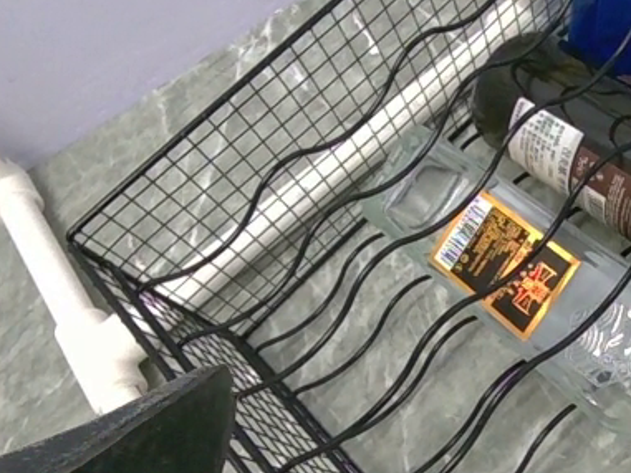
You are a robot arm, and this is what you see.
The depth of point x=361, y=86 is 526 mm.
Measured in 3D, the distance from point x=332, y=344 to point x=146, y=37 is 290 mm.
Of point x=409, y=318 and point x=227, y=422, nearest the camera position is point x=227, y=422.
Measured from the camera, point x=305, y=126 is 531 mm away.
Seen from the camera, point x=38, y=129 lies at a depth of 609 mm.
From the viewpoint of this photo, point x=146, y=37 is 584 mm away.
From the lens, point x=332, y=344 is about 437 mm away.
